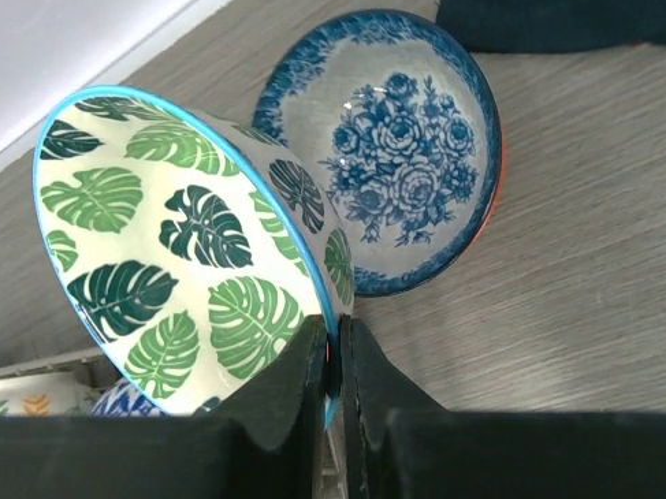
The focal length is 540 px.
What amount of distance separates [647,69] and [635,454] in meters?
0.266

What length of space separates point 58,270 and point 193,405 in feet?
0.218

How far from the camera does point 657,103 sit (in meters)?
0.244

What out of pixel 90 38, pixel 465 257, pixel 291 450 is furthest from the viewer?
pixel 90 38

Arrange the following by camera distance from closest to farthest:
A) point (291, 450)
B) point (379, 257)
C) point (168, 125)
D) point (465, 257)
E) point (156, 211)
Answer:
point (291, 450) → point (168, 125) → point (156, 211) → point (379, 257) → point (465, 257)

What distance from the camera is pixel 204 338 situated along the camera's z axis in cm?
20.2

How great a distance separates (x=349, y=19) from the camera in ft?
0.730

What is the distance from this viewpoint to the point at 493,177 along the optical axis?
0.206 metres

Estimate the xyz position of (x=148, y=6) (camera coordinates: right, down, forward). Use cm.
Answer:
(-12.7, -16.7, 37.2)

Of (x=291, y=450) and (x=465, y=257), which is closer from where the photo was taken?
(x=291, y=450)

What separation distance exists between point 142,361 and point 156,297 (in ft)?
0.079

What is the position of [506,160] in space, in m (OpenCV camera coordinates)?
(0.089, -0.045, 0.274)

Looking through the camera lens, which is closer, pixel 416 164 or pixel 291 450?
pixel 291 450

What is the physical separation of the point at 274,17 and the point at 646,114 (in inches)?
8.58

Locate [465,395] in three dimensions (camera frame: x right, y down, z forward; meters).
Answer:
(0.071, 0.079, 0.284)

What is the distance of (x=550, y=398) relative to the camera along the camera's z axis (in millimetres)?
266

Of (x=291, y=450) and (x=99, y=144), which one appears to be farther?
(x=99, y=144)

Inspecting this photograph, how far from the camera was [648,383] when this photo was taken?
0.246 m

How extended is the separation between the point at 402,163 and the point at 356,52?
0.188 feet

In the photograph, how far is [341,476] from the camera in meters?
0.315

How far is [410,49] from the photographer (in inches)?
8.96

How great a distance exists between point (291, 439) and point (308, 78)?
0.209 m

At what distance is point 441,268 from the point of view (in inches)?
8.33
